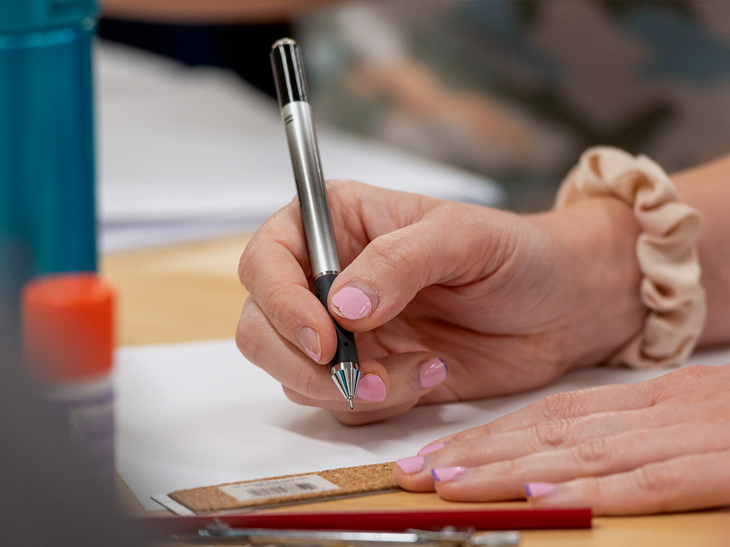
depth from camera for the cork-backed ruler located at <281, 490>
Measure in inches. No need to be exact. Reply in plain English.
The distance from the camera to the cork-backed ruler located at <281, 490> is 19 in.
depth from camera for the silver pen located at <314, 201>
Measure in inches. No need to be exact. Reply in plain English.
The distance from the camera to the silver pen located at <314, 201> is 22 in.
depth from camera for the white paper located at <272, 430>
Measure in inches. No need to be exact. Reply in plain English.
The distance from the camera to the white paper located at <272, 430> is 22 in.
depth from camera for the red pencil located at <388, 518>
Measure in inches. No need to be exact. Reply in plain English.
The distance from the camera to the red pencil located at <388, 518> is 18 in.
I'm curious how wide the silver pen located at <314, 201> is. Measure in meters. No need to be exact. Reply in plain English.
For the silver pen located at <314, 201>, the width is 0.01 m.
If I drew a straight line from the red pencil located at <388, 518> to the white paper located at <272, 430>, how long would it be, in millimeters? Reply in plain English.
Going straight from the red pencil located at <388, 518> to the white paper located at <272, 430> covers 123 mm.
